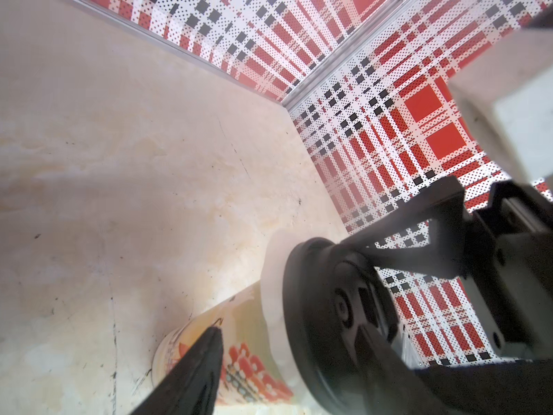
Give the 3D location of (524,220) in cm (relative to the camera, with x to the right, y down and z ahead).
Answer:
(12.1, 0.6, 10.7)

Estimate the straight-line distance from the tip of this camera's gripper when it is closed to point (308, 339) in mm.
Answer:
12

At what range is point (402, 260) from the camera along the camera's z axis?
15.8cm

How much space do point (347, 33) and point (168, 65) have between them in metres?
0.534

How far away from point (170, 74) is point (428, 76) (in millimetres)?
647

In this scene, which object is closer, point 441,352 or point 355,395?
point 355,395

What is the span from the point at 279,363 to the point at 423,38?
0.819 meters

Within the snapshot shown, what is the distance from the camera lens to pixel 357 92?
719 mm

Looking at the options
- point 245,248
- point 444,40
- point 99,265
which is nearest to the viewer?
point 99,265

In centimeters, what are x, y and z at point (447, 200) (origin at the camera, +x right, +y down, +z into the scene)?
(9.8, -0.4, 12.9)

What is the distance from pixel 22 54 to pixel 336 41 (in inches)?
27.15

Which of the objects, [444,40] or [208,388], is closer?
[208,388]

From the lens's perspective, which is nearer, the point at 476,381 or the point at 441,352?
the point at 476,381

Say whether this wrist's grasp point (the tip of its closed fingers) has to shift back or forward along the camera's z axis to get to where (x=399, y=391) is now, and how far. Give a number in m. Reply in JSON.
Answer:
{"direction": "back", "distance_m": 0.035}

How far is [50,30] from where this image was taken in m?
0.277

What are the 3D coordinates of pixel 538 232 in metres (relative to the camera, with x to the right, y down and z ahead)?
(0.111, 0.010, 0.093)

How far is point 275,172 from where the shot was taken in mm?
525

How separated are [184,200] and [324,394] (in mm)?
267

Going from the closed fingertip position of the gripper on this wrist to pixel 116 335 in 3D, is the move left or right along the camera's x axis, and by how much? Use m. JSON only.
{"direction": "left", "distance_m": 0.137}

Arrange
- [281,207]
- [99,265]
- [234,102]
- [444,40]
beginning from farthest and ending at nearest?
[444,40]
[234,102]
[281,207]
[99,265]

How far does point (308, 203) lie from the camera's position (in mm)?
584

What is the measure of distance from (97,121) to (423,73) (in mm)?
748

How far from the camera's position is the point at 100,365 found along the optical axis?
0.610ft

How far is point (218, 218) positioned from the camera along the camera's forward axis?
0.340 meters

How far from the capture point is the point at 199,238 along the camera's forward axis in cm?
30.2

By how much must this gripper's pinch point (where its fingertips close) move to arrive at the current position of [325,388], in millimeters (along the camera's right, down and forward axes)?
(15, 21, 2)

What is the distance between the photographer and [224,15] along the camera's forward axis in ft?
1.590
